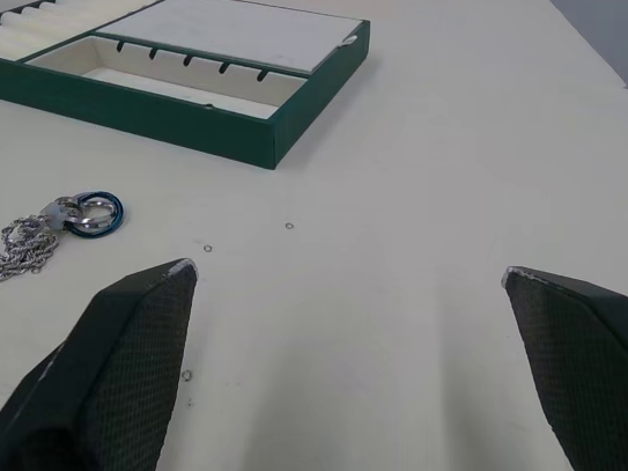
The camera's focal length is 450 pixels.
The camera's distance to the spot at pixel column 213, row 63 comes out to 9.8 inches.
The distance from the spot at pixel column 608, row 338 to the spot at pixel column 102, row 221 is 6.5 inches.
The scene depth at the spot at pixel column 243, row 29 is 11.1 inches.
The spot at pixel column 608, row 355 appears at a camera distance of 2.7 inches.
